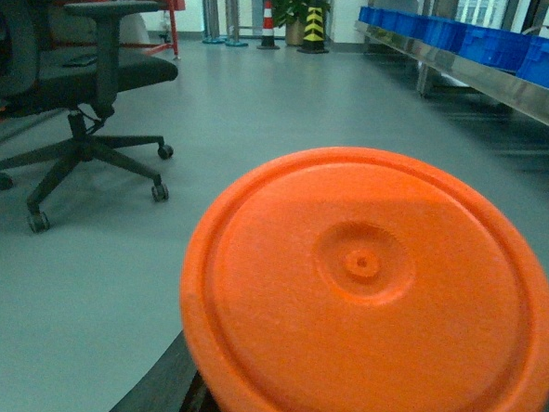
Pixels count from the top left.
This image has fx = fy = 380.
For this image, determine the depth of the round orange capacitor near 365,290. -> 6.6cm
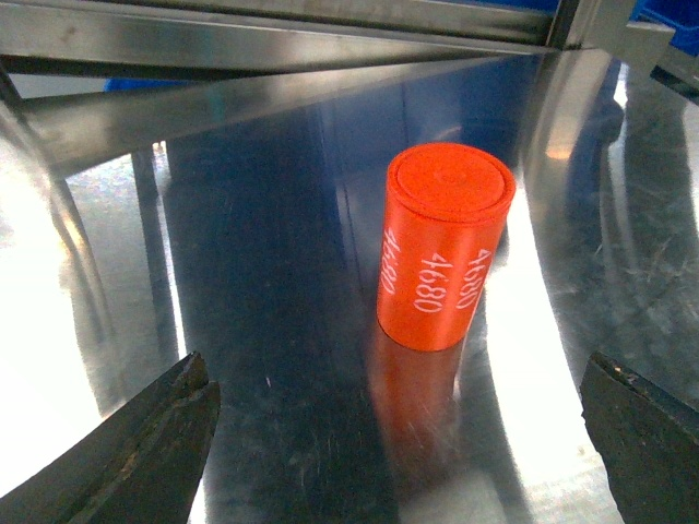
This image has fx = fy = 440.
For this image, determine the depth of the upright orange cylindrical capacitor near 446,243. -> 16.0cm
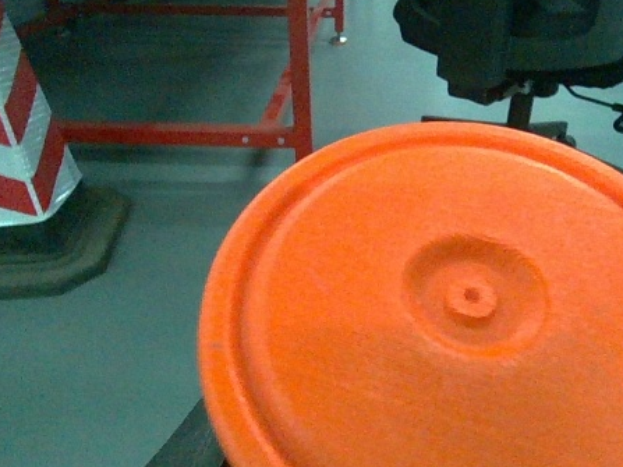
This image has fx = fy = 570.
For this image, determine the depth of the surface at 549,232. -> 6.2cm
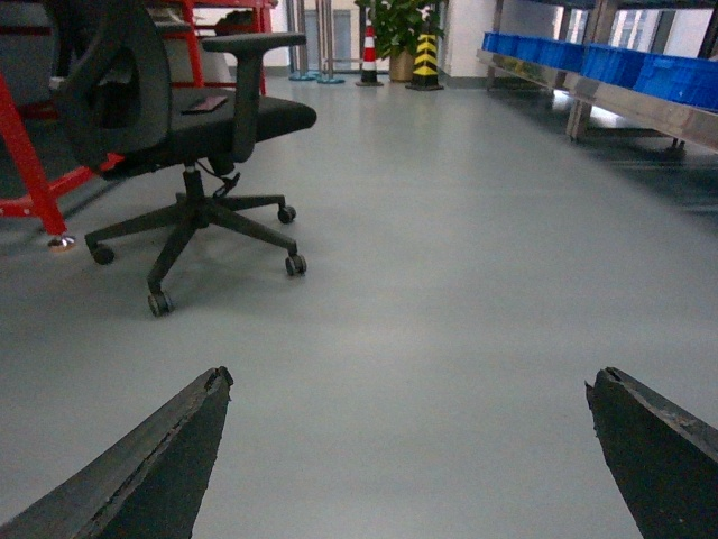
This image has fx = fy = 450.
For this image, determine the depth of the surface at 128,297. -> 117.8cm
